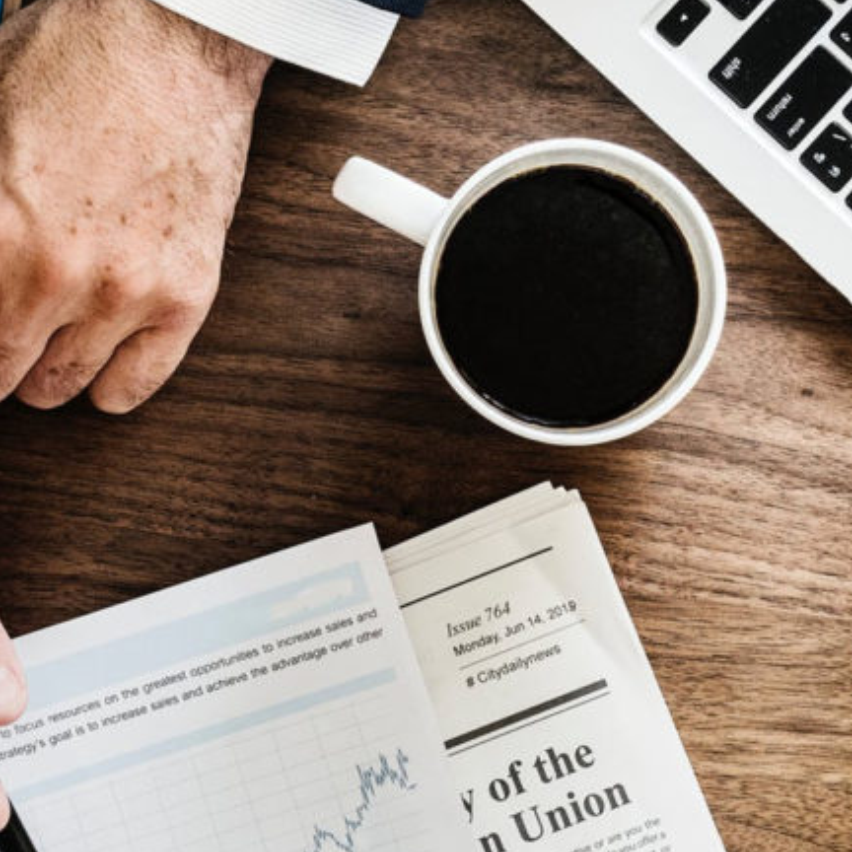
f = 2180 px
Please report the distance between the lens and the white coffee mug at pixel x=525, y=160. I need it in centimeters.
61.7 cm
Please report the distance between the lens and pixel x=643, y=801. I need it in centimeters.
66.0 cm
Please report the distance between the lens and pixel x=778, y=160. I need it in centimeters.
62.9 cm
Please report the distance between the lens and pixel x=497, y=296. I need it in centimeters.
61.8 cm
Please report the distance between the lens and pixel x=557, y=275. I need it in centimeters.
62.1 cm
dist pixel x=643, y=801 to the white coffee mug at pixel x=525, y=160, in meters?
0.196 m
